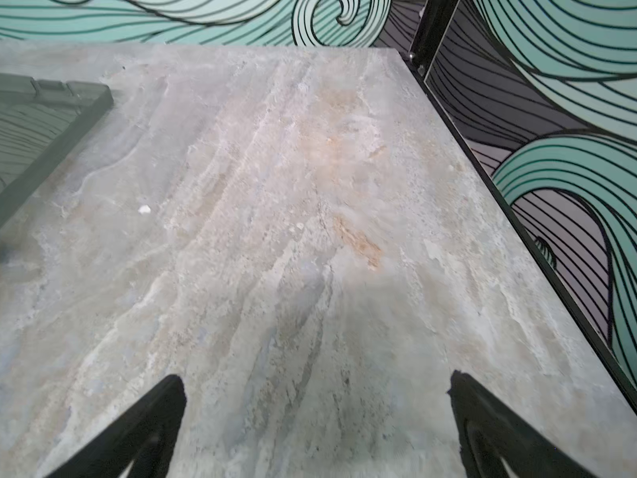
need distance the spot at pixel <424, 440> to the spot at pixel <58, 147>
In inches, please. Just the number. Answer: 13.1
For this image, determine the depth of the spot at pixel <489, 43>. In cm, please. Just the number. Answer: 33.0
